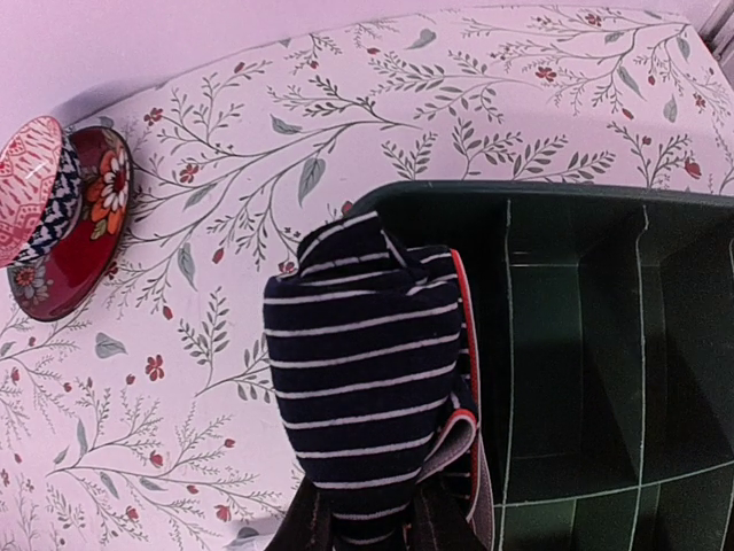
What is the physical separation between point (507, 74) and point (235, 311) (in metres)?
0.237

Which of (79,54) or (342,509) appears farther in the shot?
(79,54)

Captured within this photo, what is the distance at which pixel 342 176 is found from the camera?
230 mm

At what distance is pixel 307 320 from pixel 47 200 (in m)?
0.226

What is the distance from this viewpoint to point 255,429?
0.204 metres

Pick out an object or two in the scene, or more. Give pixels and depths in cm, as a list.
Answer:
- black grey-striped cloth briefs (367,402): 6.9 cm

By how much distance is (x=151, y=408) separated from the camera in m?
0.213

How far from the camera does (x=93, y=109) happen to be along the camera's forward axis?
0.275m

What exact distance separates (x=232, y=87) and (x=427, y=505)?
11.34 inches

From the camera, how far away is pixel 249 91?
255mm

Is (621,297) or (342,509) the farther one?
(621,297)

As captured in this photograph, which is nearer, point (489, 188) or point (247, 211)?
point (489, 188)

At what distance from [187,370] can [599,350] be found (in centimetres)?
23.1

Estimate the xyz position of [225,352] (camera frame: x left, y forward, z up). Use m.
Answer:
(0.084, 0.215, -0.047)

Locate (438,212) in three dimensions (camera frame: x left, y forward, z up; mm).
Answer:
(-27, 149, 23)

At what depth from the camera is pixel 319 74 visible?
251mm

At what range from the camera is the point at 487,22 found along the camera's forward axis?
0.810ft

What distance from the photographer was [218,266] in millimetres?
227
